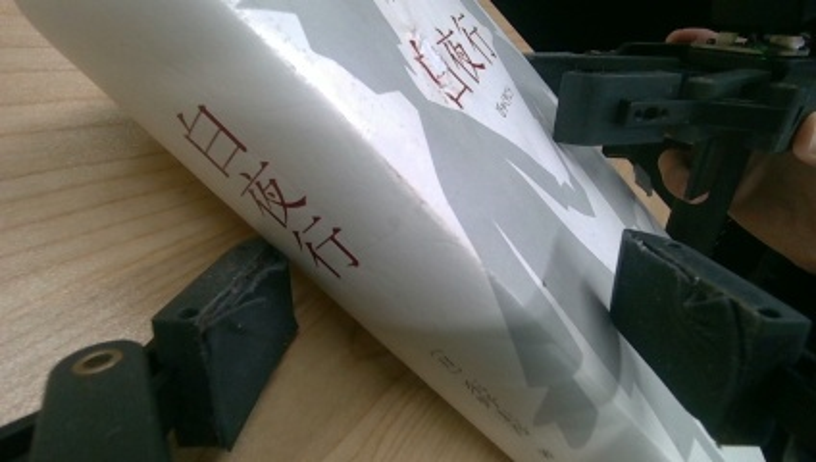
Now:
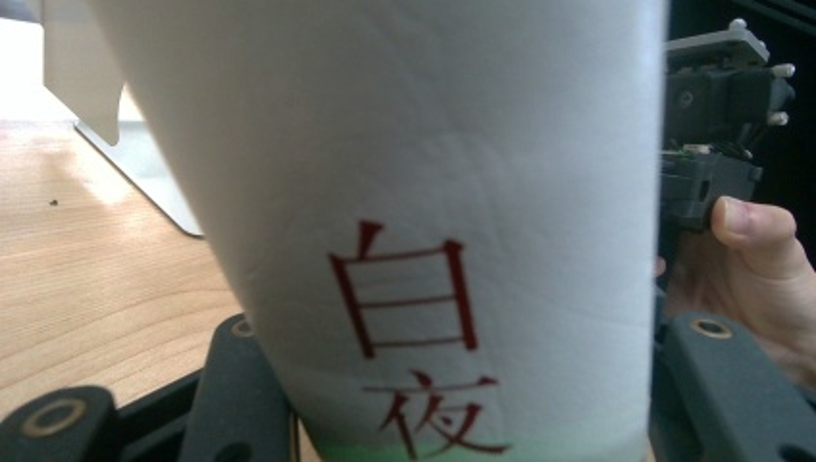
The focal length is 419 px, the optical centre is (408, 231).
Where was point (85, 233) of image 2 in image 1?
out of view
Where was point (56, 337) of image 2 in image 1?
out of view
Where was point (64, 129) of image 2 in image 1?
out of view
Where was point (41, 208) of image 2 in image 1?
out of view
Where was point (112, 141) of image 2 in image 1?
out of view
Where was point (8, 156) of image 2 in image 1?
out of view
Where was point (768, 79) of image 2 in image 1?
moved
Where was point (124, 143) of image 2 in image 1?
out of view
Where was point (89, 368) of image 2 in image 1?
out of view
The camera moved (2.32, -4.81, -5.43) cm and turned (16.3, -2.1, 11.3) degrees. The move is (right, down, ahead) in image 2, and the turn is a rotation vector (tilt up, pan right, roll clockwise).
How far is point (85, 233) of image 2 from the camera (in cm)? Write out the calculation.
In image 1: out of view, so can't triangulate
Depth by eye ≈ 20.8 cm
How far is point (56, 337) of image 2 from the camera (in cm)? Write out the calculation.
In image 1: out of view, so can't triangulate
Depth by eye ≈ 16.2 cm
